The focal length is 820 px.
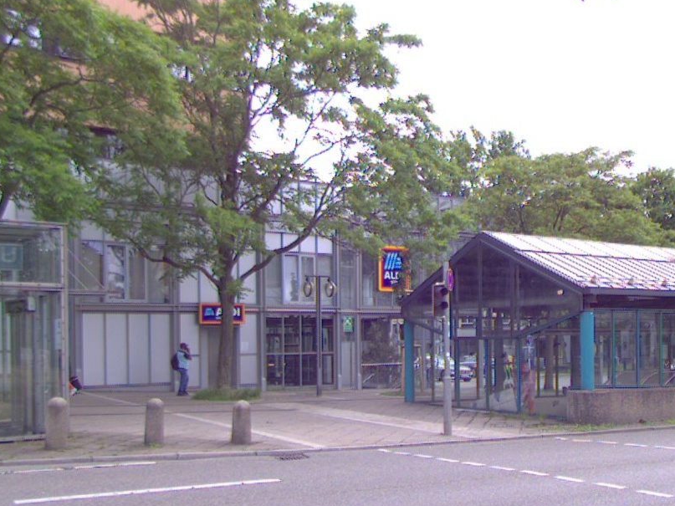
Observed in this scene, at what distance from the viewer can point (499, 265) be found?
2378 cm

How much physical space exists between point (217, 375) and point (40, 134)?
36.5 ft

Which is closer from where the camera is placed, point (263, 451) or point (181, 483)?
point (181, 483)

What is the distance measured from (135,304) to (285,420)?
1375 cm

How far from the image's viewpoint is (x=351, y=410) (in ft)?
65.1

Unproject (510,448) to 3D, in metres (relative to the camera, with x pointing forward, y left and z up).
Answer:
(12.62, -2.73, -2.97)

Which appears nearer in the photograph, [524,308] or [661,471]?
[661,471]

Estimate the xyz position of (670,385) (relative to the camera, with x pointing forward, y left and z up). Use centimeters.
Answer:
(1935, -819, -312)

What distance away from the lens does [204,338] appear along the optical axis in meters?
31.5

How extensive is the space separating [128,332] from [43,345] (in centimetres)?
1465

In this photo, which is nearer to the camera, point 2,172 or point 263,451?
point 263,451

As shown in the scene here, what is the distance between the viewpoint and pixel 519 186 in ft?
110

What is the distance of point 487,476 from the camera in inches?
380

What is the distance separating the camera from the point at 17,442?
13.1 metres

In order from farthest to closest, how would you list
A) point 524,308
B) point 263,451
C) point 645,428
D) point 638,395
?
1. point 524,308
2. point 638,395
3. point 645,428
4. point 263,451

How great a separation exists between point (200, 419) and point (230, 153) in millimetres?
9335

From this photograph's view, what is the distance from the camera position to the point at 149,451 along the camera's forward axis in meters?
12.9

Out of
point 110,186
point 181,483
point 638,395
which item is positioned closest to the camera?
point 181,483

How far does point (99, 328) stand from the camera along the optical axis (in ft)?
95.0

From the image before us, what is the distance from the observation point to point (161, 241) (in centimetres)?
2496

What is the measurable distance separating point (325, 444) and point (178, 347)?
14121 mm

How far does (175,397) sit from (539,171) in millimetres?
18480

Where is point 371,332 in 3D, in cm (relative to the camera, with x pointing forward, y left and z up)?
(3962, -168, -369)
